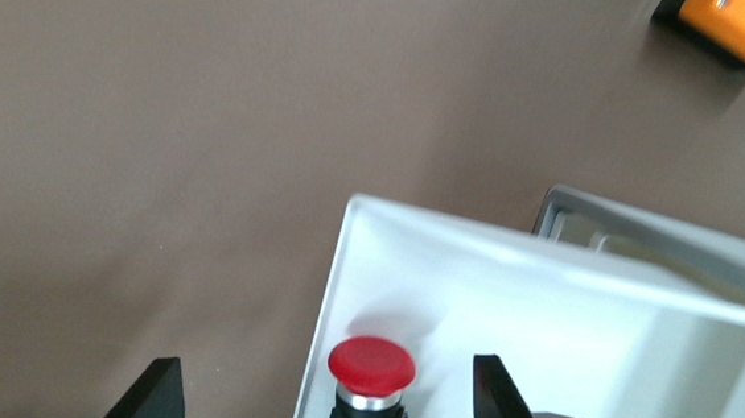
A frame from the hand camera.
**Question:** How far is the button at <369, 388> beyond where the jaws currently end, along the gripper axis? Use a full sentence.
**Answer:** Depth-wise, along the approach, the button at <369, 388> lies in front of the fingers by 1.7 in.

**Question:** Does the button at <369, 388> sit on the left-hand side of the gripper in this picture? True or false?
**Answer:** False.

